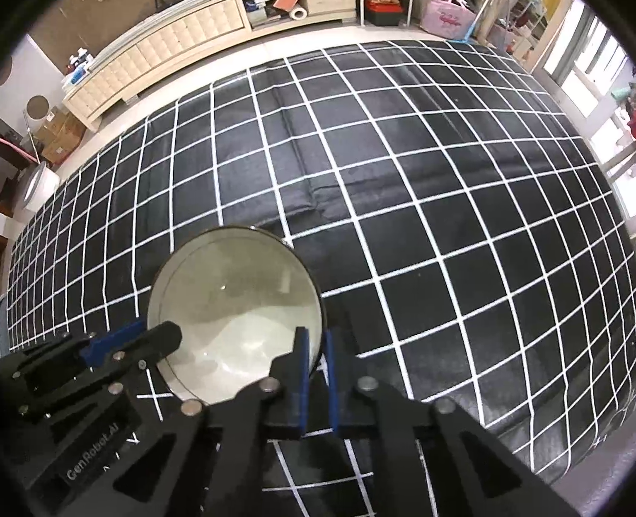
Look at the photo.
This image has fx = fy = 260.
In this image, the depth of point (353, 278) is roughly 19 centimetres.
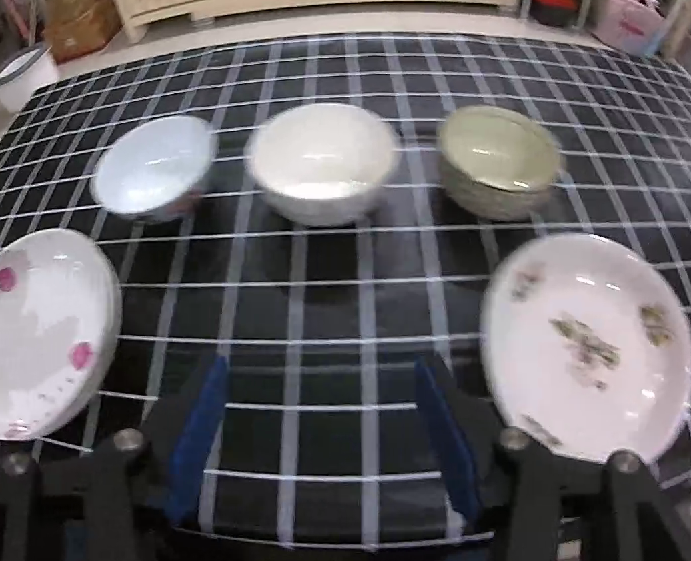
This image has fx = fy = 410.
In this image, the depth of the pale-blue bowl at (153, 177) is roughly 34 centimetres.
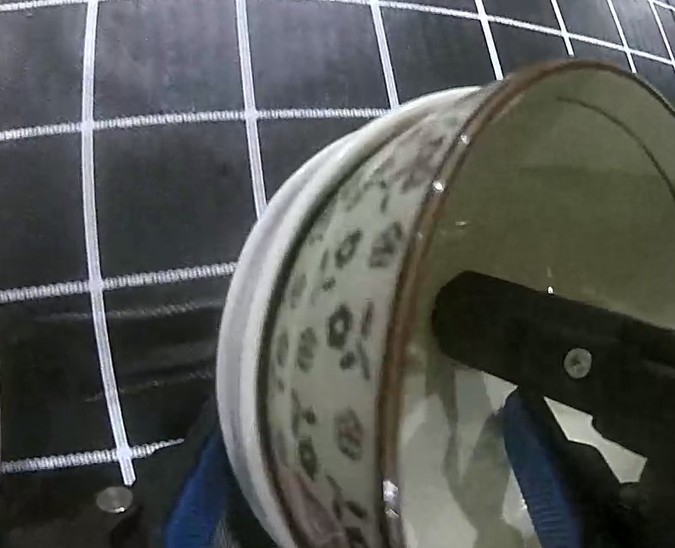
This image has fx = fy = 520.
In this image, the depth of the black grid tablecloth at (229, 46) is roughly 15 centimetres.
